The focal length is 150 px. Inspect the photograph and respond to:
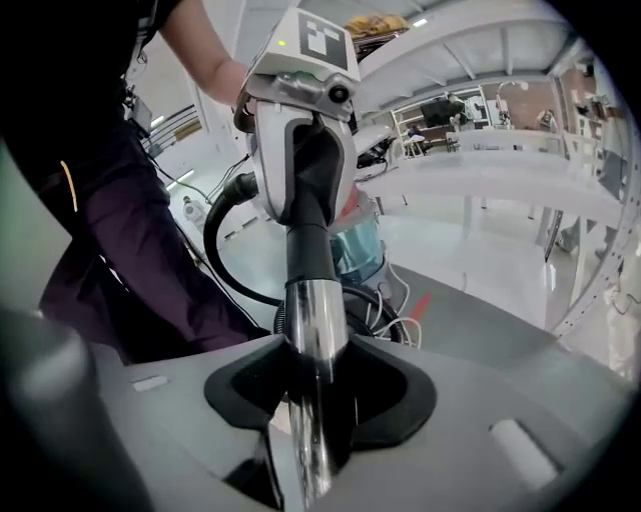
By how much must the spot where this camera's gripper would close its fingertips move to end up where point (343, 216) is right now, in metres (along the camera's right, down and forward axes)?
(0.068, -0.171, 0.300)

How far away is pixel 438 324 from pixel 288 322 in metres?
0.50

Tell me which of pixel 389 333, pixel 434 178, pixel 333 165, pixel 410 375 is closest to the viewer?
pixel 410 375

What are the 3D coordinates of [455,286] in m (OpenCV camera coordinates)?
(0.584, 0.120, 0.525)

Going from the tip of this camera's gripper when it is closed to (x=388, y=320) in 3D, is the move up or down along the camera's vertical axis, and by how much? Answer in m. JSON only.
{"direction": "down", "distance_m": 0.131}

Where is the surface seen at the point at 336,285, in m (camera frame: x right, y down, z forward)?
(0.010, 0.018, 0.101)

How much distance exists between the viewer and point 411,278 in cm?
55.8

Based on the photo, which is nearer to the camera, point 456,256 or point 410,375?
point 410,375

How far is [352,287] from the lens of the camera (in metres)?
0.48

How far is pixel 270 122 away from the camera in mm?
87

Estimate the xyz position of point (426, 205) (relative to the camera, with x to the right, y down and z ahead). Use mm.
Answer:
(1032, -527, 1262)

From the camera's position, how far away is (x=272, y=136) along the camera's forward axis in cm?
9.1

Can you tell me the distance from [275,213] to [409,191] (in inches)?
19.53

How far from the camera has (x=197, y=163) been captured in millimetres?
2575

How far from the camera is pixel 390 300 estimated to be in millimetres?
519

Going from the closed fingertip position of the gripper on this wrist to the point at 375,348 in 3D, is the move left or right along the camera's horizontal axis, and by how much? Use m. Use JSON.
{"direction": "right", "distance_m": 0.038}

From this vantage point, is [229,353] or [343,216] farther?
[343,216]

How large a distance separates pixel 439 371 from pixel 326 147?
18.4cm

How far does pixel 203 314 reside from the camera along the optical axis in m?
0.23

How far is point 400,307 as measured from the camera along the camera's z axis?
48.4 cm

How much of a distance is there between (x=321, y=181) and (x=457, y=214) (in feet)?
4.38

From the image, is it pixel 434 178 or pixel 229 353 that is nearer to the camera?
pixel 229 353

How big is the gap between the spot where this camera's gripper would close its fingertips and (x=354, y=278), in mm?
414

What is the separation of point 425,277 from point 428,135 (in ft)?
17.75

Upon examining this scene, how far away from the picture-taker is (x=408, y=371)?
5.2 centimetres

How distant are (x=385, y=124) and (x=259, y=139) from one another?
2.884 feet

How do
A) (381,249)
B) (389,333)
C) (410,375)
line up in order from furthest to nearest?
(381,249), (389,333), (410,375)
